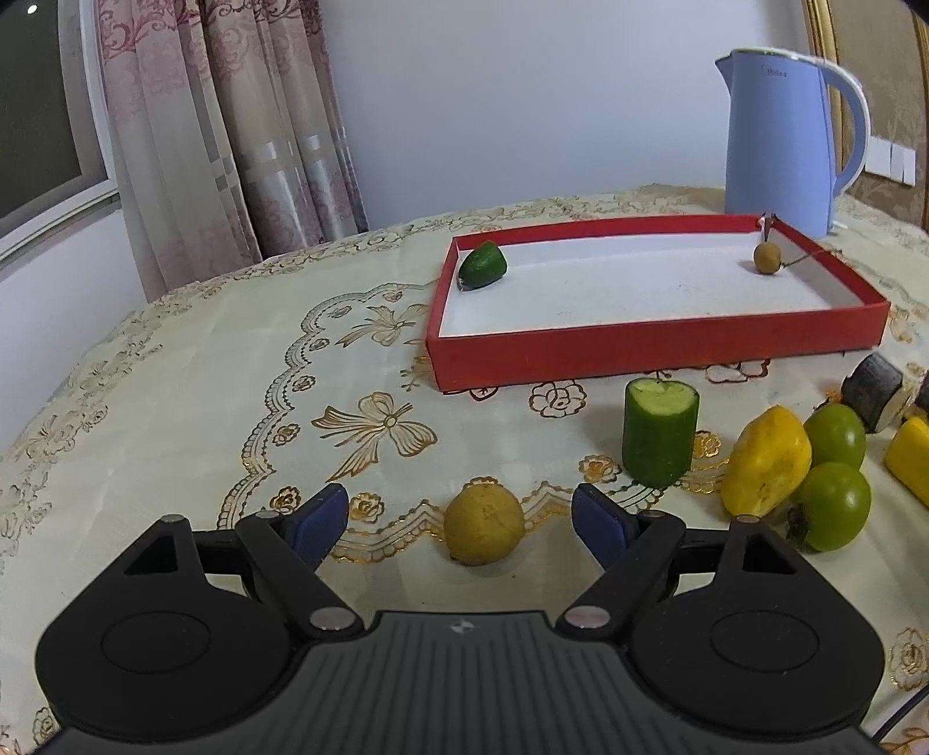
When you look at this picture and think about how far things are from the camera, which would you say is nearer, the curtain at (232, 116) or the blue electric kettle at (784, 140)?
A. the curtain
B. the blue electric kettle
B.
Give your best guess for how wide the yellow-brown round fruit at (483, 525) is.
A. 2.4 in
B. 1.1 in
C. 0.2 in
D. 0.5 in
B.
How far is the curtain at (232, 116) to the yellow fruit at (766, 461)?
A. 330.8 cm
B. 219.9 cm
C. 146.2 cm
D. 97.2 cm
D.
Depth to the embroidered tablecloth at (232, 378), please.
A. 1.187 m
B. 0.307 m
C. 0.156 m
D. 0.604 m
B.
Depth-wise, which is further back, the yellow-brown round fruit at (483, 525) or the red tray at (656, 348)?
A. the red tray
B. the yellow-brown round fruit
A.
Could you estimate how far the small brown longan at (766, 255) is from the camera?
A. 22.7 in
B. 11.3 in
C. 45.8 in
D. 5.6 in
B.
